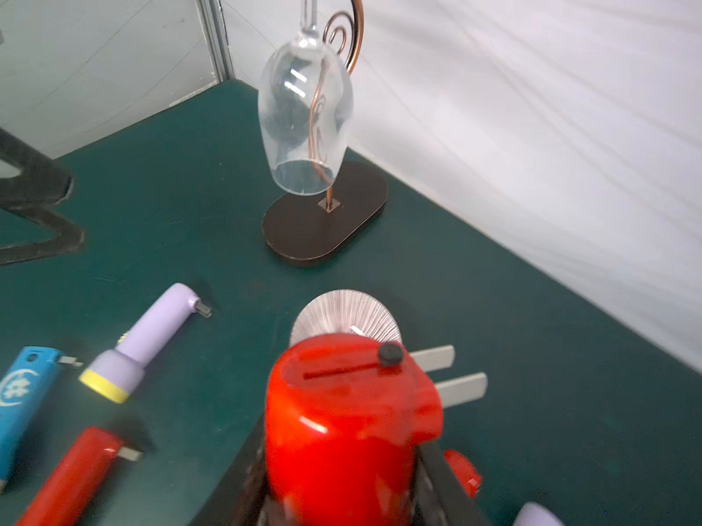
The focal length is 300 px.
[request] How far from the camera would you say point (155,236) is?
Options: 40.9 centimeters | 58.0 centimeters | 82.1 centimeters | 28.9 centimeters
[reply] 40.9 centimeters
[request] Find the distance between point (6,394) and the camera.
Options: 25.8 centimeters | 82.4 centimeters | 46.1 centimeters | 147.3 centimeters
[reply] 25.8 centimeters
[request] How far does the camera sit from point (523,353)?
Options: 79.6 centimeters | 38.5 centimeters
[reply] 38.5 centimeters
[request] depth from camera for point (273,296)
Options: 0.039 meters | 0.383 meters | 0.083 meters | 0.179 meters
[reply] 0.383 meters
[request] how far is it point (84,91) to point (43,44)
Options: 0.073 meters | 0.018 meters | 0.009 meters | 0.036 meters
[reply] 0.073 meters
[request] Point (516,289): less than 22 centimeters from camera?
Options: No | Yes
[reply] No
